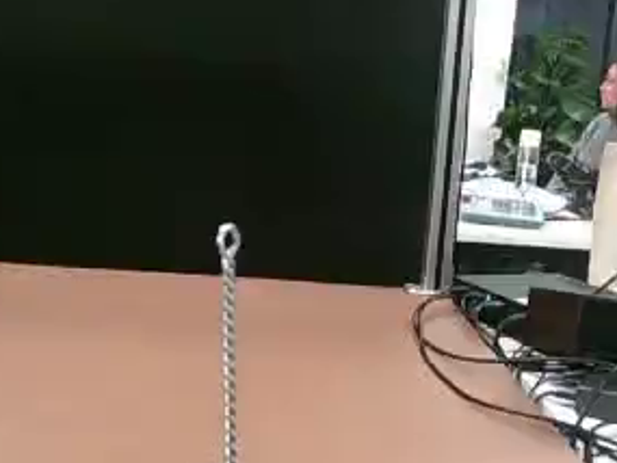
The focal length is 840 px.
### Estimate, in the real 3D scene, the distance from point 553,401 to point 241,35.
0.735 metres

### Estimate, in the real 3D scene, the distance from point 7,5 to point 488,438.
0.982 metres

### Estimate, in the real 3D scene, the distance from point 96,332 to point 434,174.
0.600 metres

